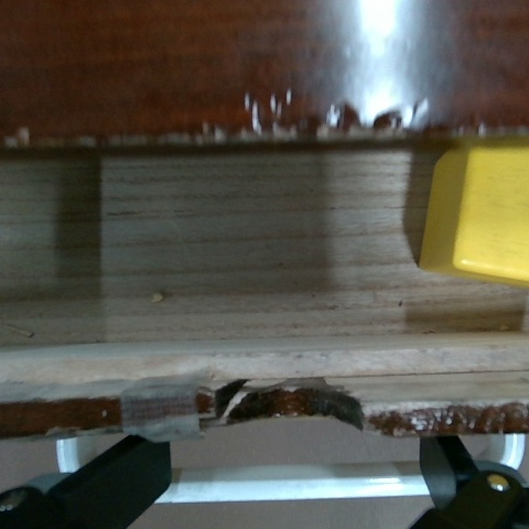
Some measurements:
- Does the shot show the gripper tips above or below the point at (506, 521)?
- above
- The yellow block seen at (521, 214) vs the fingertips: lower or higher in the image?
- higher
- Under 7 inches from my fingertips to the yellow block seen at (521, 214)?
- yes
